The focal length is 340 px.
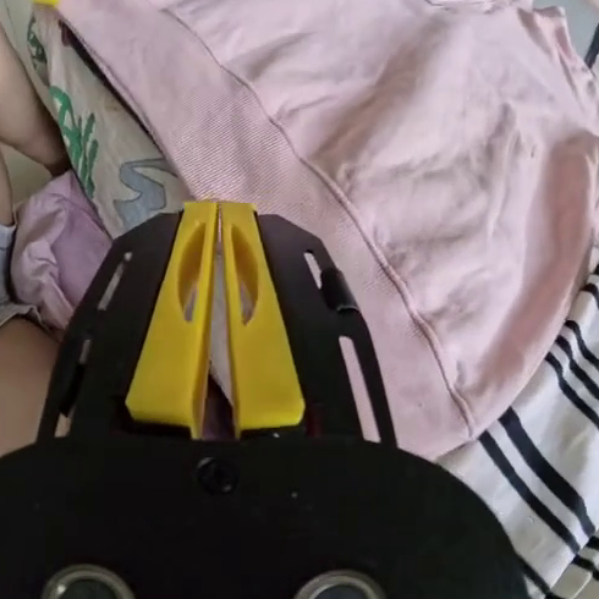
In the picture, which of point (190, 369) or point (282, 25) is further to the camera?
point (282, 25)

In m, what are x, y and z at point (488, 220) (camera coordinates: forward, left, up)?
(0.240, -0.145, 0.051)

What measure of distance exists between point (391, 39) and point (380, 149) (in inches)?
6.91

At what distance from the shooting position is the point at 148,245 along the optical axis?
0.09 meters

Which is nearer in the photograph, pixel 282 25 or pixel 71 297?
pixel 282 25

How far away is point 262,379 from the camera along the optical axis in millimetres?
71

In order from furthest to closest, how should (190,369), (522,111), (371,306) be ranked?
(522,111)
(371,306)
(190,369)

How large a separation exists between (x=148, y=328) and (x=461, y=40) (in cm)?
42.8

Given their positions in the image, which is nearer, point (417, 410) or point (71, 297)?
point (417, 410)

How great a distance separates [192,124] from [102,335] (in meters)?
0.20

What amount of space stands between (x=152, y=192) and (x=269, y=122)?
0.12m

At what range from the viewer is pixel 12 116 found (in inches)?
14.58

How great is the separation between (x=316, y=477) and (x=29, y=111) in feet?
2.14

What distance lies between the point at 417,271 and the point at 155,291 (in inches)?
7.04

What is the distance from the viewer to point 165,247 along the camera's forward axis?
9.1 cm

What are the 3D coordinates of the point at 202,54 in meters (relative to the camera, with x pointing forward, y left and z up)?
(0.225, 0.074, 0.199)

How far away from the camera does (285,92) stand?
0.23m

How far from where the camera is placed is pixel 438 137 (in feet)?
0.82

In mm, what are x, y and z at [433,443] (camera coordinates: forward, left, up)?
(227, -93, -101)

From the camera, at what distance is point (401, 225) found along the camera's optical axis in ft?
0.73

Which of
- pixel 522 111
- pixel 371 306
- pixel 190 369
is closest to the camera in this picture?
pixel 190 369

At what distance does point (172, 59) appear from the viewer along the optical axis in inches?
8.71

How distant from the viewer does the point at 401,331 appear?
21.6cm
